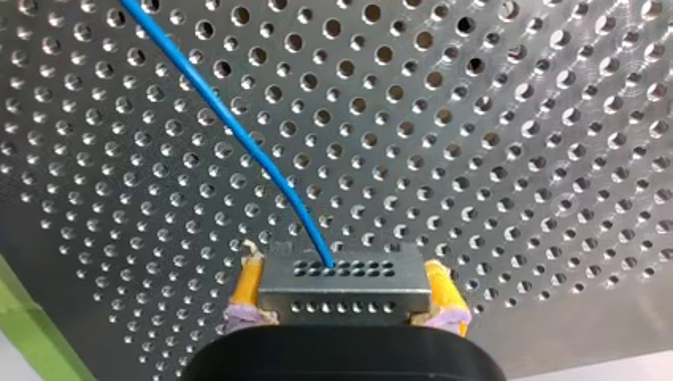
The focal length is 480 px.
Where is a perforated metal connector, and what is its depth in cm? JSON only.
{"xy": [370, 291], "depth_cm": 11.1}
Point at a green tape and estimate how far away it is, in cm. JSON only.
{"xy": [29, 329], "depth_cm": 34.7}
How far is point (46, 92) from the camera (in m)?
0.26
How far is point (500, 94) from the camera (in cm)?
24.1
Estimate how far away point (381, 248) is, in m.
0.29
